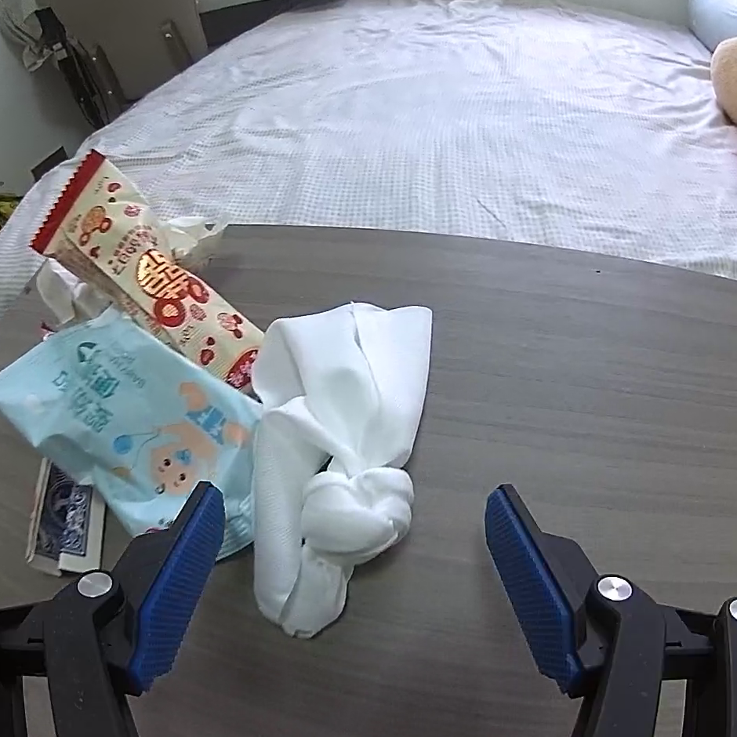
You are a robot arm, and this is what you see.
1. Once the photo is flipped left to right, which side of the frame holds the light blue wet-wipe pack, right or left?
Right.
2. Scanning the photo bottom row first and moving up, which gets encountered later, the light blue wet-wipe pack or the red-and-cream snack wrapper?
The red-and-cream snack wrapper.
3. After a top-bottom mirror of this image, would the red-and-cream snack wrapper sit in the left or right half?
Left.
